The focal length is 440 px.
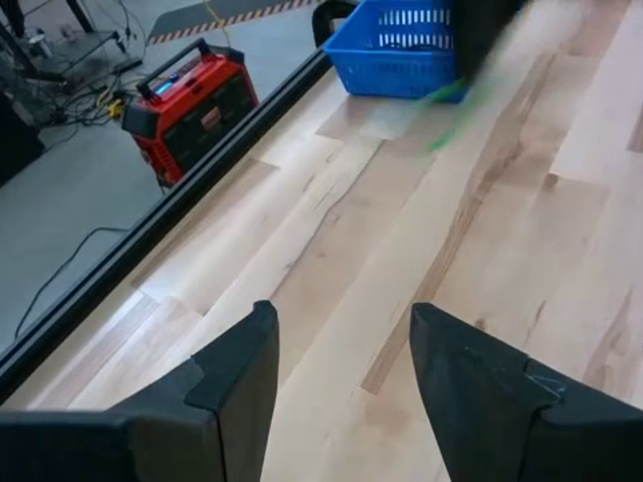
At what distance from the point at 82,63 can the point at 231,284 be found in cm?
330.7

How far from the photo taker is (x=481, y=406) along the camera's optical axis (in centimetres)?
7.2

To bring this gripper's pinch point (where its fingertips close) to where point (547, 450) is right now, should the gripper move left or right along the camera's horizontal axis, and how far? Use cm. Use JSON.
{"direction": "right", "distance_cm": 2.3}

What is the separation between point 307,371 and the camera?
28.3 cm

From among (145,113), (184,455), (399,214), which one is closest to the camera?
(184,455)

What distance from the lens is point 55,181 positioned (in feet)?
6.874

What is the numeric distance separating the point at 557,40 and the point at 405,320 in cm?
36.3

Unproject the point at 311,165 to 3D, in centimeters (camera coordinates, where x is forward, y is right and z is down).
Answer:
(41.6, -1.0, -7.2)

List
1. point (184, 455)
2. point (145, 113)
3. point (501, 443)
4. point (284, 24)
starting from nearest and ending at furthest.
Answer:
point (184, 455) < point (501, 443) < point (145, 113) < point (284, 24)

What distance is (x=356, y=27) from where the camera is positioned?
481 millimetres

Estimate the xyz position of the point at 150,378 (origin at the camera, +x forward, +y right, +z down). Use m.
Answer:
(0.304, -0.122, 0.098)

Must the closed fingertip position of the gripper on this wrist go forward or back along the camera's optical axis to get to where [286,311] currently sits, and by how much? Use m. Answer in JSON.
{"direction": "forward", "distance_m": 0.207}

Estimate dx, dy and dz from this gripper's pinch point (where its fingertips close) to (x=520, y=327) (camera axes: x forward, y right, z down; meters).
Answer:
(0.163, 0.117, 0.034)

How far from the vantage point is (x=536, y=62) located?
1.453ft

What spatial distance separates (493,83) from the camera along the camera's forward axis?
1.430 ft

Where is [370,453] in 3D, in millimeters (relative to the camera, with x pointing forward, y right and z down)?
(244, 27, 120)

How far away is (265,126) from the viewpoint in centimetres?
46.4

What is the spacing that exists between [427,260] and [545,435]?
26.8 centimetres

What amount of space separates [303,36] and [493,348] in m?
2.660

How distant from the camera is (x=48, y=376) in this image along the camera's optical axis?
0.322 meters

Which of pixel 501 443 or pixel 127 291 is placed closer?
pixel 501 443

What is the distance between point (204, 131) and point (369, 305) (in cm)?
152.4

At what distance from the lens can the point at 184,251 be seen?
0.379 meters

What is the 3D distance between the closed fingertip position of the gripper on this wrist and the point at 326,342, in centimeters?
19.1

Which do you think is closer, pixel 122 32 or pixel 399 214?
pixel 399 214

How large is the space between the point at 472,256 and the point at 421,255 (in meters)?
0.035

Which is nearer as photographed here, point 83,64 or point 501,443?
point 501,443
